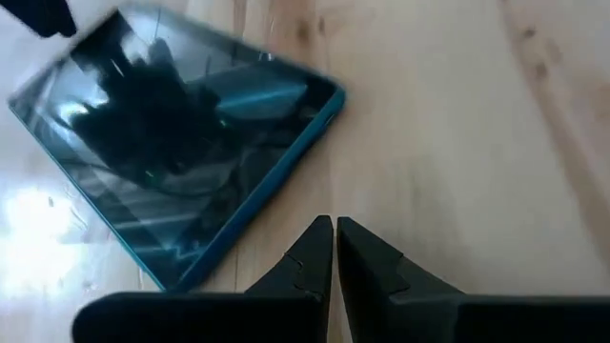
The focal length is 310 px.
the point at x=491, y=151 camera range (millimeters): 114
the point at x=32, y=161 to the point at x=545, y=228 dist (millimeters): 249
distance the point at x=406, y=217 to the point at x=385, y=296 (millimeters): 54
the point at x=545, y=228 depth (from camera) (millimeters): 96
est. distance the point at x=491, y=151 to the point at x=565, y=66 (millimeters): 49
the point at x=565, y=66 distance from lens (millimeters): 122
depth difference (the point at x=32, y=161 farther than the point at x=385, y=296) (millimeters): 116
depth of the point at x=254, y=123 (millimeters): 135
